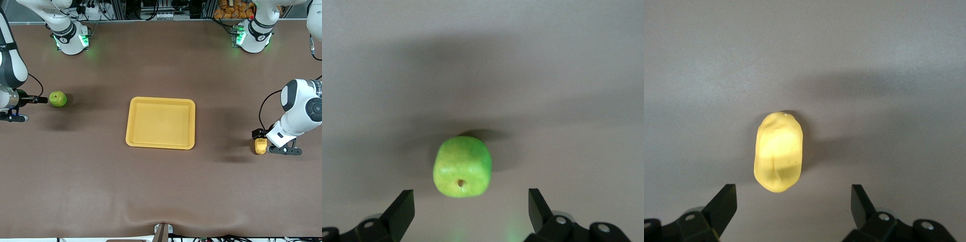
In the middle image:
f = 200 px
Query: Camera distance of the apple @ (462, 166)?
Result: Depth: 23.3 centimetres.
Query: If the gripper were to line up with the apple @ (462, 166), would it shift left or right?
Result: I'm going with left.
